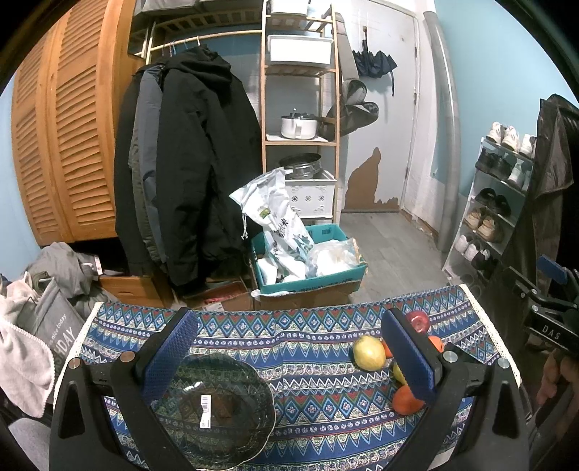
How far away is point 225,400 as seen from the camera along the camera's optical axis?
1.103ft

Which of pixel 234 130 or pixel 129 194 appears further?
pixel 234 130

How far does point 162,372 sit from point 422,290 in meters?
1.309

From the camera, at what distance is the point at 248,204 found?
1.975 ft

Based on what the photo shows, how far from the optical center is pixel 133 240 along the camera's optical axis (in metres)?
0.604

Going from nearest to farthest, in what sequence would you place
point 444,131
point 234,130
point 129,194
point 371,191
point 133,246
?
point 129,194 → point 133,246 → point 234,130 → point 444,131 → point 371,191

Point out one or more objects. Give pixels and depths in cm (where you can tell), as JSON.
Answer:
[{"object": "red apple", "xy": [417, 321], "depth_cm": 42.3}, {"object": "yellow pear", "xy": [368, 352], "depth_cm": 36.7}, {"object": "dark glass plate", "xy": [221, 406]}, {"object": "orange", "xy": [405, 400], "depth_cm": 28.4}]

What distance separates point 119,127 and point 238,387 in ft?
2.568

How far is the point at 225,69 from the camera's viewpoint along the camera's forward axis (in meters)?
0.551

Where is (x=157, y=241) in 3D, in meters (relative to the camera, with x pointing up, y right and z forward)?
(0.009, -0.404, 0.602)

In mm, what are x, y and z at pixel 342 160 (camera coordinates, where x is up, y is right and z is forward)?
(466, 303, 1151)

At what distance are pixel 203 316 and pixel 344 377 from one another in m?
0.347

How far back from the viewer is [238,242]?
2.351 feet

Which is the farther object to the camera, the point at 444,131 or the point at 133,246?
the point at 444,131

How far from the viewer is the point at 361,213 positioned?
184.2 centimetres

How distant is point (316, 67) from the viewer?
64.4cm

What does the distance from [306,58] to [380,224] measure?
140.8 cm

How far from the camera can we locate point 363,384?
1.193 ft
